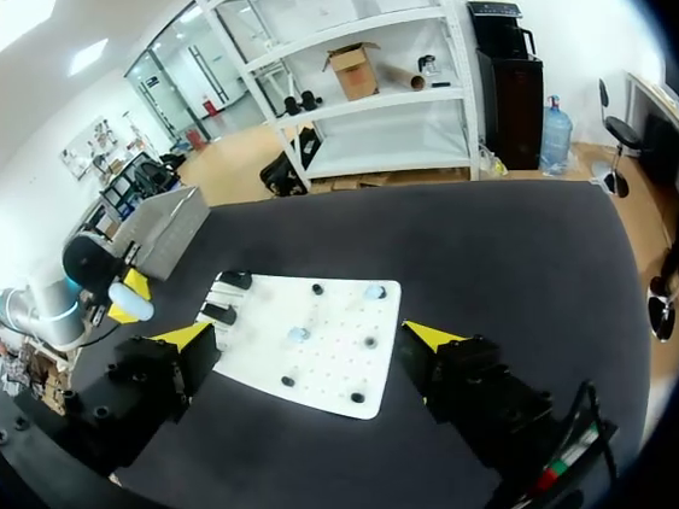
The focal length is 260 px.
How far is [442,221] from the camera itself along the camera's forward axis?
0.330m

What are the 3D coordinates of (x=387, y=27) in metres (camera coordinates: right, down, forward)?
(0.335, -1.345, 1.053)

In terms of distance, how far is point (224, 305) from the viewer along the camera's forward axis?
0.357 m

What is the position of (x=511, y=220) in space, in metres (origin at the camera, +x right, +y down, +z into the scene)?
(0.238, -0.042, 0.290)

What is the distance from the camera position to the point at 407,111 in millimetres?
1549

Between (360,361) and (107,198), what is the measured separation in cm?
395.6

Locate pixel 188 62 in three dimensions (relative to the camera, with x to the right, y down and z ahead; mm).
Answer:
(-2181, -2855, 2474)

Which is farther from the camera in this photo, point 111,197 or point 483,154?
point 111,197

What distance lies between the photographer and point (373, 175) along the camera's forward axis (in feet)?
5.208

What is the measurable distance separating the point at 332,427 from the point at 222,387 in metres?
0.155

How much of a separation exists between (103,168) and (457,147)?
458.7cm

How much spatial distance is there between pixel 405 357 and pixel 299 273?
0.871ft

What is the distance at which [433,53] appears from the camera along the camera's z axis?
1124mm

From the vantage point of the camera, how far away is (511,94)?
2.972ft

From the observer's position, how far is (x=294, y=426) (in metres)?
0.226

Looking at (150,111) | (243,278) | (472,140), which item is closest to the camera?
(243,278)

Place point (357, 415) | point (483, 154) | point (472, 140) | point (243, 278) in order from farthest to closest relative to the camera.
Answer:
point (483, 154), point (472, 140), point (243, 278), point (357, 415)

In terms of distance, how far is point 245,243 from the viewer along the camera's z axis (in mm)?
441

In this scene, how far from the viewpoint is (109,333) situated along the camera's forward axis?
408mm

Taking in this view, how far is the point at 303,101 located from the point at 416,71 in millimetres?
758

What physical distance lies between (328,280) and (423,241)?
5.27 inches

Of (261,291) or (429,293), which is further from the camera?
(261,291)
